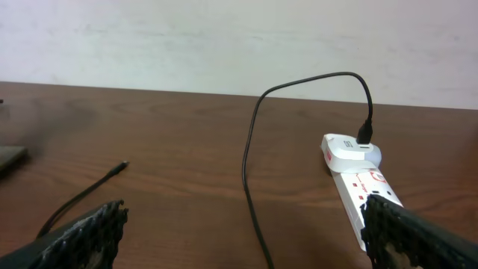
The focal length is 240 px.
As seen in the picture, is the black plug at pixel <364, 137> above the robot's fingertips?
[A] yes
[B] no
A
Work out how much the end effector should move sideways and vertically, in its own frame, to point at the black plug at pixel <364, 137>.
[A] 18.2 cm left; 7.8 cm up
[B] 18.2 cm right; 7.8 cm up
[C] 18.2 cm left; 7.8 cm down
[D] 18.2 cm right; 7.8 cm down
D
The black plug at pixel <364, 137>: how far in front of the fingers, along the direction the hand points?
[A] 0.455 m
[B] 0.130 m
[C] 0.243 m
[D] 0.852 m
C
